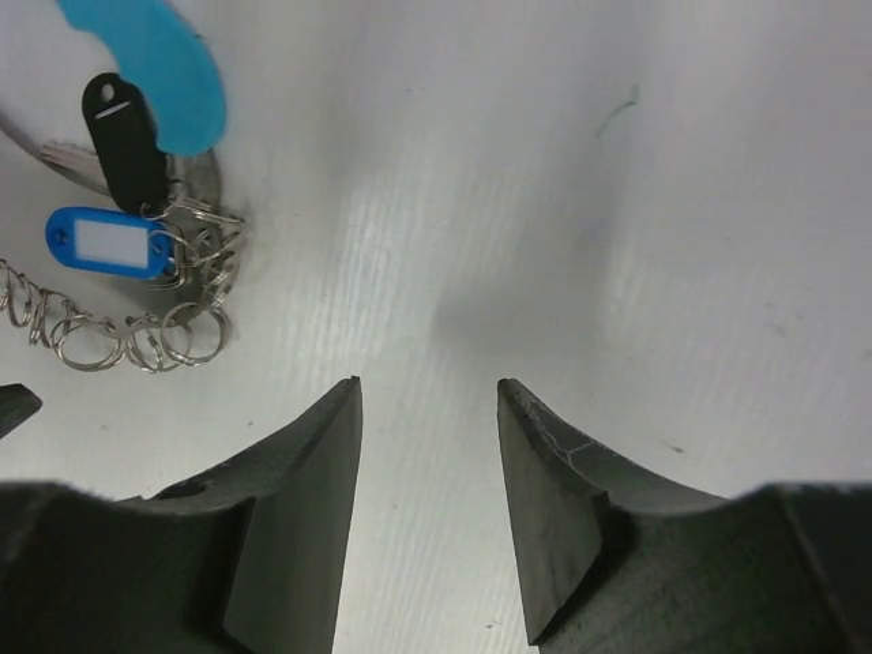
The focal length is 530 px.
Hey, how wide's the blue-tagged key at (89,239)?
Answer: 0.9 inches.
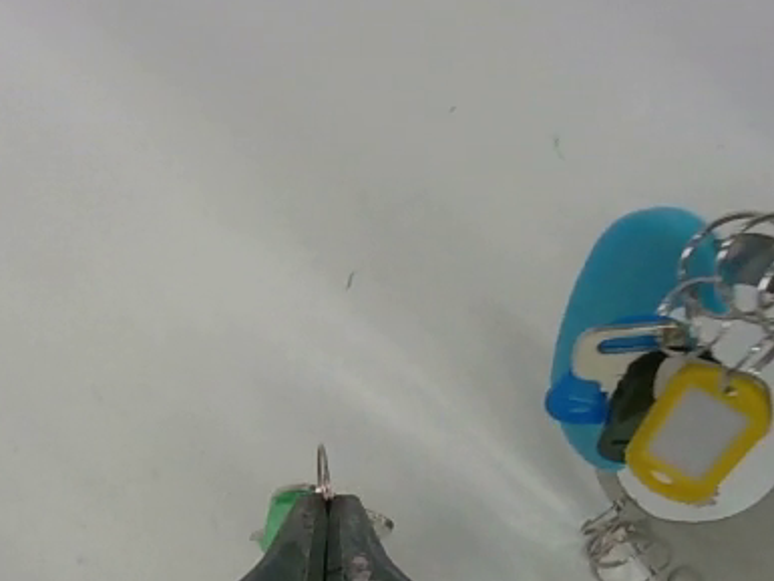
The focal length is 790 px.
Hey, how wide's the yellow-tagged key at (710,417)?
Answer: 0.9 inches.
